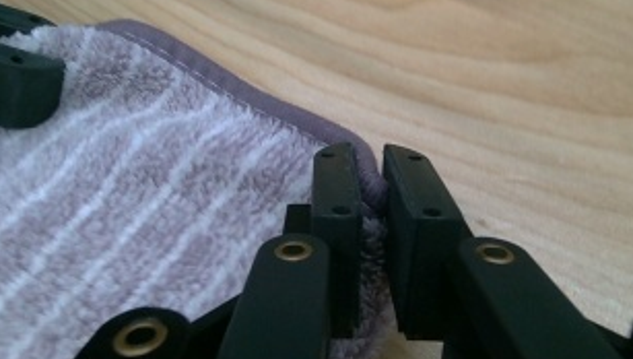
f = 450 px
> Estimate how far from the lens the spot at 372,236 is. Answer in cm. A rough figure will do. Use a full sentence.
The estimated depth of the spot at 372,236 from the camera is 9 cm.
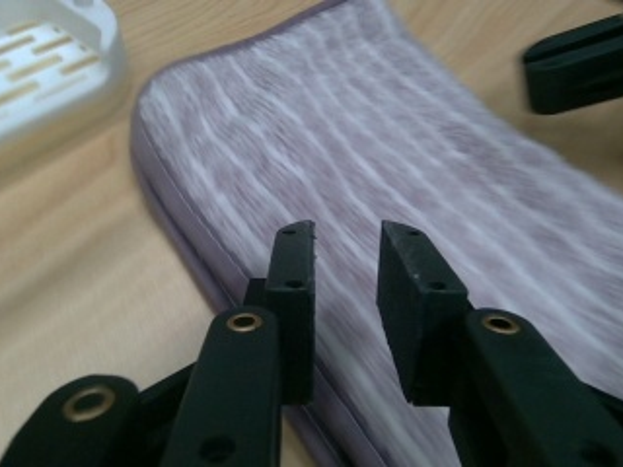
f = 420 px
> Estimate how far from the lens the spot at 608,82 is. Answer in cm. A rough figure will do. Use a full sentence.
The estimated depth of the spot at 608,82 from the camera is 17 cm.
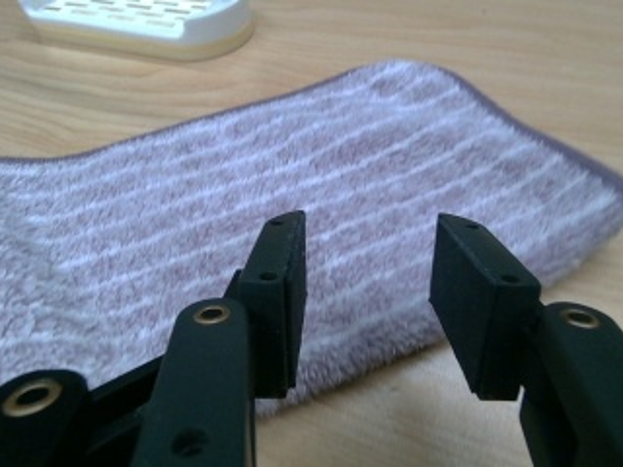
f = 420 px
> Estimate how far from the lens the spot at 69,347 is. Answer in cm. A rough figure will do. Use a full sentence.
The estimated depth of the spot at 69,347 from the camera is 14 cm.
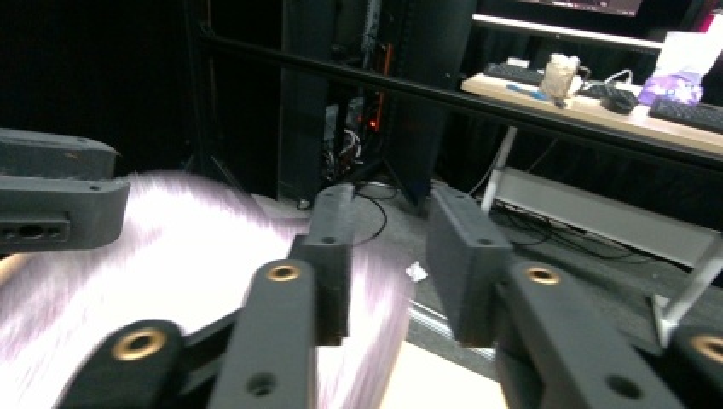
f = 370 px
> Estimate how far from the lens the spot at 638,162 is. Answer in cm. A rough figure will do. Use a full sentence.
The estimated depth of the spot at 638,162 from the camera is 153 cm.
